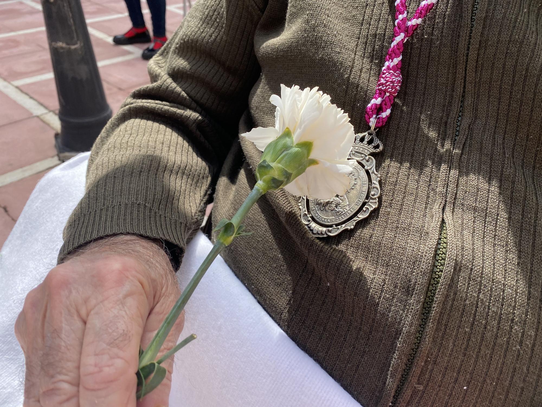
The silver medal: how wide (millimeters)? -> ~51 mm
How do the silver medal and the green flower stem located at column 197, row 277 compare, which is closer to the camera? -> the green flower stem
Would you mind estimating how wide the white carnation flower is (millimeters)? -> ~74 mm
Estimate the camera's range to the white carnation flower. Report lengths in millimeters. -> ~361 mm
Give an estimate of the overall length of the silver medal. Report lengths in millimeters. -> ~82 mm
